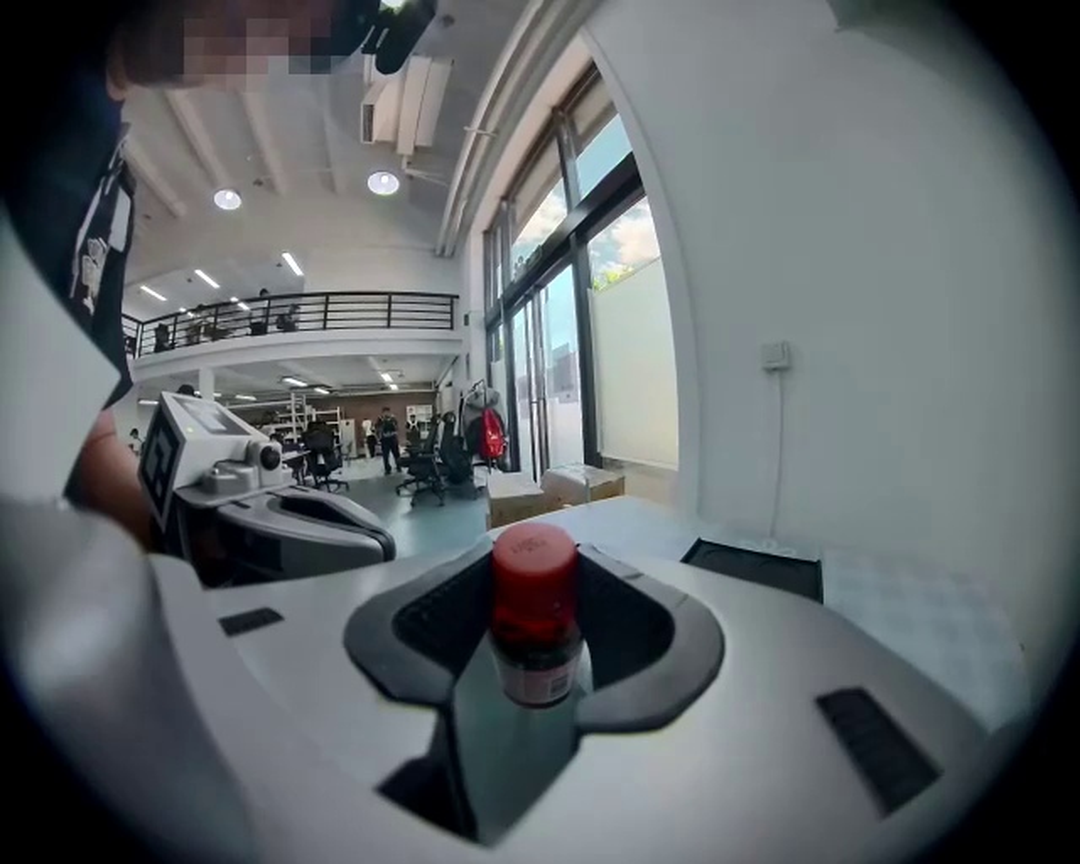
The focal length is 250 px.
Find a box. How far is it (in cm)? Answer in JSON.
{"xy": [515, 500], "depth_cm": 124.4}
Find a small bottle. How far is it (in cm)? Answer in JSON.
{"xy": [534, 559], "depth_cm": 8.5}
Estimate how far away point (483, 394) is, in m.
3.24
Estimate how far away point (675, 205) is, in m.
0.81
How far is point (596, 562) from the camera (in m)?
0.08
